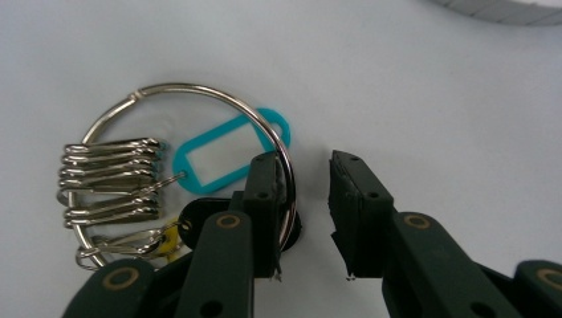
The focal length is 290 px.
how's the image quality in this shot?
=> it's a bit soft and grainy, with fairly dim, even lighting, but the main things are still easy to make out.
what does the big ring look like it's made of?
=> it looks like shiny silver-coloured metal.
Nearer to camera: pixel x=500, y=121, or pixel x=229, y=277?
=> Pixel x=229, y=277
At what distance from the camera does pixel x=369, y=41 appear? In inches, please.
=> 4.2 inches
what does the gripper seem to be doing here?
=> it seems to be lining up its open jaws around the edge of a big key ring, probably to grab it.
